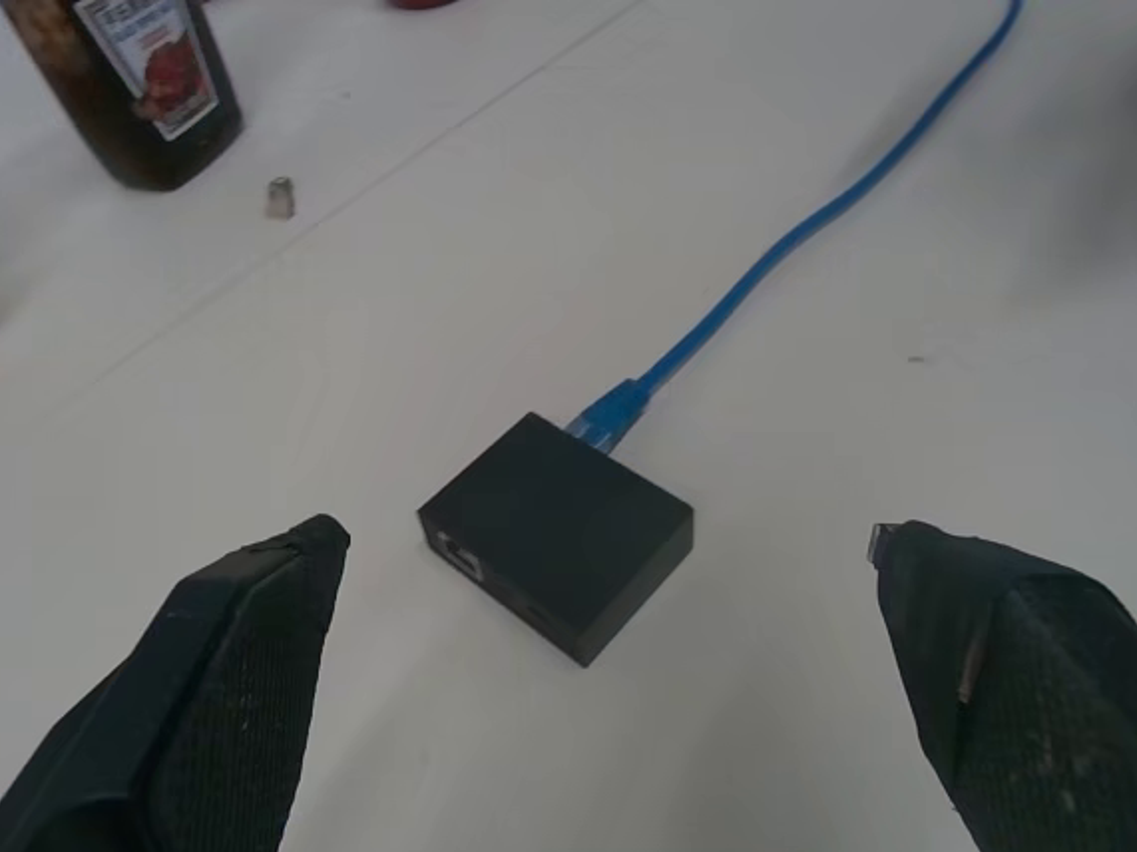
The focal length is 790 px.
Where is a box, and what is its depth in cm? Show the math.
Position in the image: (558, 530)
Edge pixels: (475, 461), (649, 597)
Apparent size = √((649 − 475)² + (597 − 461)²) = 221 px
Real size ≈ 5.7 cm
Depth = focal length × real size / apparent size = 790 × 5.7 / 221 = 20.4 cm
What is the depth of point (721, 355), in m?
0.245
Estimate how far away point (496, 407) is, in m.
0.245
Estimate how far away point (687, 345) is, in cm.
24.5
